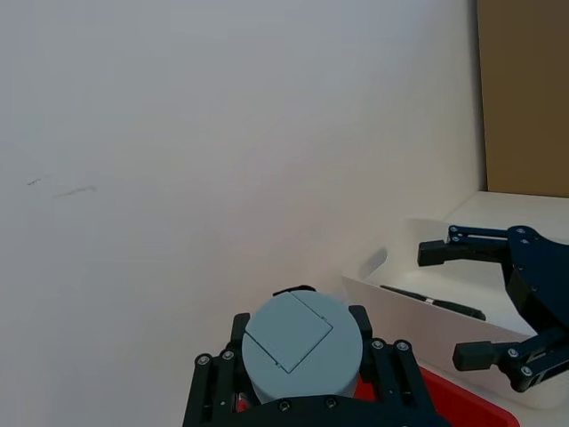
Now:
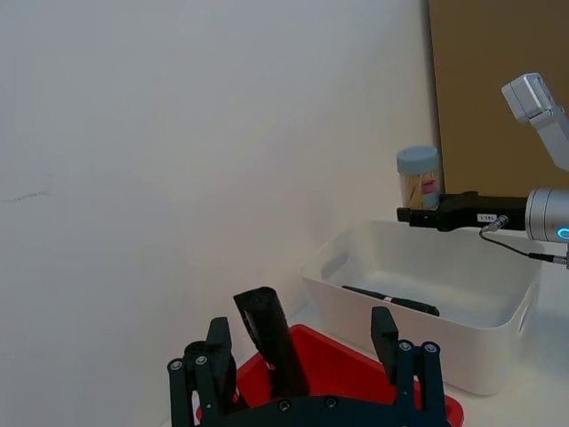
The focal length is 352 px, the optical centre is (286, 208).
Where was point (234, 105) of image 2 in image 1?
[273, 100]
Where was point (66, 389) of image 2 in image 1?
[111, 378]
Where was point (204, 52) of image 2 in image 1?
[245, 46]
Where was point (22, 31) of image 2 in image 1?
[74, 30]
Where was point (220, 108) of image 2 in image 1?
[260, 103]
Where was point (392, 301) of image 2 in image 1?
[434, 303]
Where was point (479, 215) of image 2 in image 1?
moved
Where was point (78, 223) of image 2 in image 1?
[123, 218]
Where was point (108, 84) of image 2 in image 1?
[152, 81]
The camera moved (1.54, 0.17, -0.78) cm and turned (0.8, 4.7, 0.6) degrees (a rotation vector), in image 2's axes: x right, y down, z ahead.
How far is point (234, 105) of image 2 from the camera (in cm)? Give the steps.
Same point in image 1: (273, 100)
Lens distortion: small
Corrected for the turn = (273, 100) rotated by (-0.8, -4.7, -0.6) degrees = (243, 105)
Disparity in x = 243 - 234 = 9 px, too small to triangulate
Depth ≈ 50.9 cm
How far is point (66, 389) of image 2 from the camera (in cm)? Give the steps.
Same point in image 1: (111, 378)
Lens distortion: small
Corrected for the turn = (111, 378) rotated by (-0.8, -4.7, -0.6) degrees = (74, 394)
Disparity in x = 74 - 66 = 8 px, too small to triangulate
Depth ≈ 40.2 cm
